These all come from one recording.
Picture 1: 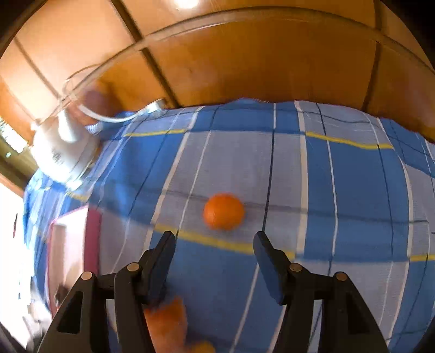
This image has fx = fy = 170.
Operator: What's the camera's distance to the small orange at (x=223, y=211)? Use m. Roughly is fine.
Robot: Roughly 0.15 m.
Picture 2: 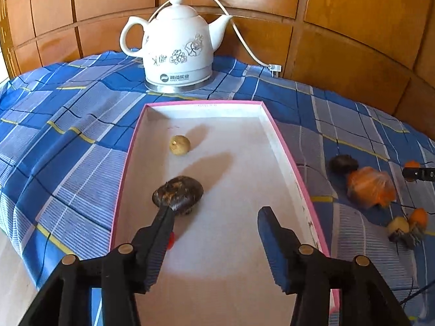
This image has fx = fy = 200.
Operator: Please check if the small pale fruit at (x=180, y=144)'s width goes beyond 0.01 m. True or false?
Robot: True.
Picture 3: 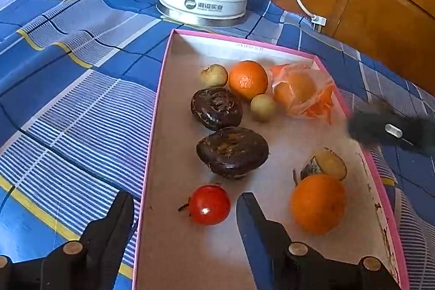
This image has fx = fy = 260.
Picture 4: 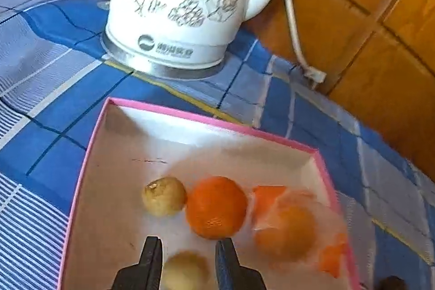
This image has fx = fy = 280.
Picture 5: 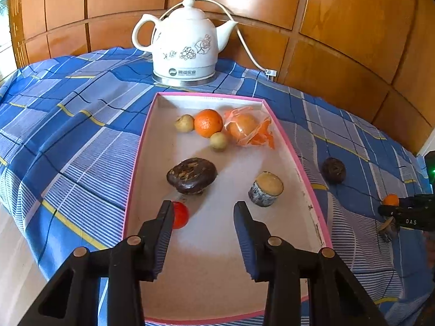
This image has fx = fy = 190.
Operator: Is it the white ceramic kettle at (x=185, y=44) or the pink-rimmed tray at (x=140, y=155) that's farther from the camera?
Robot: The white ceramic kettle.
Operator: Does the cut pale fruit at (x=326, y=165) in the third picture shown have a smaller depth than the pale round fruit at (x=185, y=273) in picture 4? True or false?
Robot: False.
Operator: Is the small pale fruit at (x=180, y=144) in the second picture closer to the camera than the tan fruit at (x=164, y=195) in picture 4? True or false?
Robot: False.
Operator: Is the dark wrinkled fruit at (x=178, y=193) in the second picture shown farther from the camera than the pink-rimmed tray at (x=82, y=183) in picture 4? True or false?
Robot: True.
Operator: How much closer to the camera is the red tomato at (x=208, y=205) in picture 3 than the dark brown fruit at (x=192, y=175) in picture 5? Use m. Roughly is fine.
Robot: 0.02 m.
